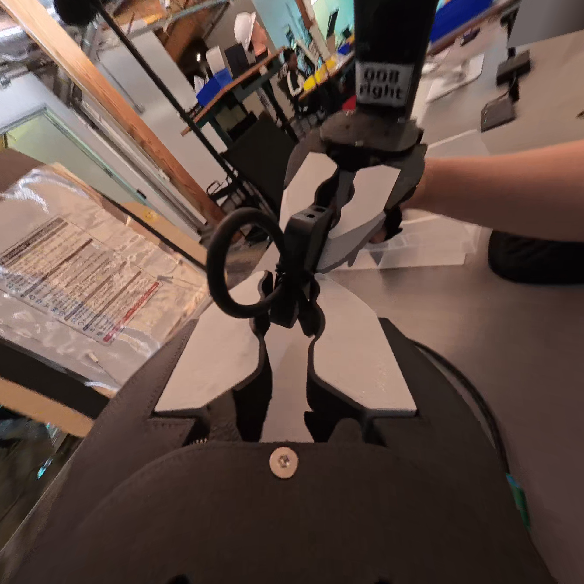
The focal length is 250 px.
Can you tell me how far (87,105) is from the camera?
11.576 ft

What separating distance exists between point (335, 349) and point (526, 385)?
0.274 meters

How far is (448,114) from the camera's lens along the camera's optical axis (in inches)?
30.02

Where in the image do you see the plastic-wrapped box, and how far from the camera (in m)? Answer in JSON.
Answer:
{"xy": [78, 277], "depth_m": 0.370}

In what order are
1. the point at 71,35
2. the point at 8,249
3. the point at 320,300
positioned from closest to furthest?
1. the point at 320,300
2. the point at 8,249
3. the point at 71,35

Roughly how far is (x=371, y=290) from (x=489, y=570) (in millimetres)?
410

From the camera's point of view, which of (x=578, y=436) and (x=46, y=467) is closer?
(x=578, y=436)

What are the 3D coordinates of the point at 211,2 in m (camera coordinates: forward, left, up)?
(4.609, 1.519, 5.438)

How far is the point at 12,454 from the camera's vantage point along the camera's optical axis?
116.13 inches

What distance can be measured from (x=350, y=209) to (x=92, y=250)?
1.384 feet

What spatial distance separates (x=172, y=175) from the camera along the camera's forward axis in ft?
8.905

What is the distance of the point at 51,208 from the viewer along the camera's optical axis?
0.369 metres

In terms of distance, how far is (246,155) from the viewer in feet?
3.243

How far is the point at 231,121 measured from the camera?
281.0 cm

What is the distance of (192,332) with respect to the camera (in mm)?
88

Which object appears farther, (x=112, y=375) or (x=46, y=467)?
(x=46, y=467)

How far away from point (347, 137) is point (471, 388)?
269 millimetres

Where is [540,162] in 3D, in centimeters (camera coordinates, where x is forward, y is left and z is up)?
(22.9, -23.2, 12.1)
